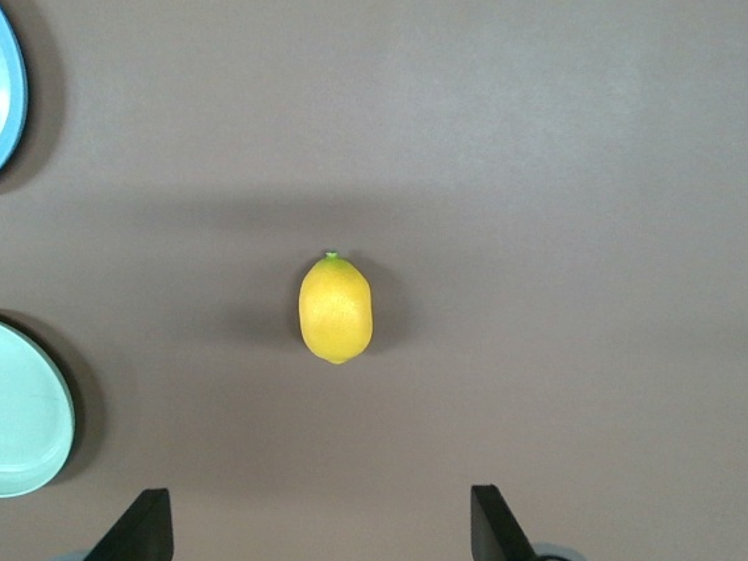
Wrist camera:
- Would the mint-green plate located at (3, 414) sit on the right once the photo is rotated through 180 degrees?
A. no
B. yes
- B
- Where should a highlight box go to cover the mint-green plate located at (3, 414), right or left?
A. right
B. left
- B
